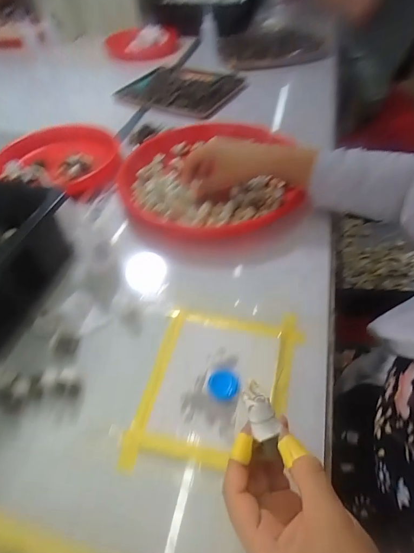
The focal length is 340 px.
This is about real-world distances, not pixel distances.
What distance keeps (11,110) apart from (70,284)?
124.9 centimetres

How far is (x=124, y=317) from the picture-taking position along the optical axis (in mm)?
385

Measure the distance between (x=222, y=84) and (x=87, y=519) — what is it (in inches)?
33.56

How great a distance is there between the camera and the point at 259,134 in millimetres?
600

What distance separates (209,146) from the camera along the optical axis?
460 mm

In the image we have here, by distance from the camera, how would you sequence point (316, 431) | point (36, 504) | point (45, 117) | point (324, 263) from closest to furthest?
point (36, 504) → point (316, 431) → point (324, 263) → point (45, 117)

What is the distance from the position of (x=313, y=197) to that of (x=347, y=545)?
37.1 cm

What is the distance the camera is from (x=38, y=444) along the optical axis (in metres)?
0.301

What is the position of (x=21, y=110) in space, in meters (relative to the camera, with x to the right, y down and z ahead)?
(-0.708, -0.634, 1.282)

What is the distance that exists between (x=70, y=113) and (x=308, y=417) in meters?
1.333

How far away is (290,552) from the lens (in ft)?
0.622

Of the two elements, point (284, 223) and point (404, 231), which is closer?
point (284, 223)

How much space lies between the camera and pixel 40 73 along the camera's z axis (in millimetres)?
1098

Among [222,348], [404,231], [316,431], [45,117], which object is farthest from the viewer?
[45,117]

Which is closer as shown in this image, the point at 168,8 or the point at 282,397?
the point at 282,397

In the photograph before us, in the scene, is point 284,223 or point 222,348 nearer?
point 222,348

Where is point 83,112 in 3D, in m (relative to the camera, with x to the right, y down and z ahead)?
(-0.455, -0.603, 1.231)

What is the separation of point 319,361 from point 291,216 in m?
0.194

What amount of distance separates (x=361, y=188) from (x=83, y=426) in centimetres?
41.6

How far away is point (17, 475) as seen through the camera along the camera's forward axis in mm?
282

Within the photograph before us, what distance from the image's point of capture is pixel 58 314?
38.3 centimetres

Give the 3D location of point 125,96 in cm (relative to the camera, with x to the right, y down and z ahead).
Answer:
(-20.1, -44.4, 82.5)

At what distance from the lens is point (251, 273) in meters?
0.444
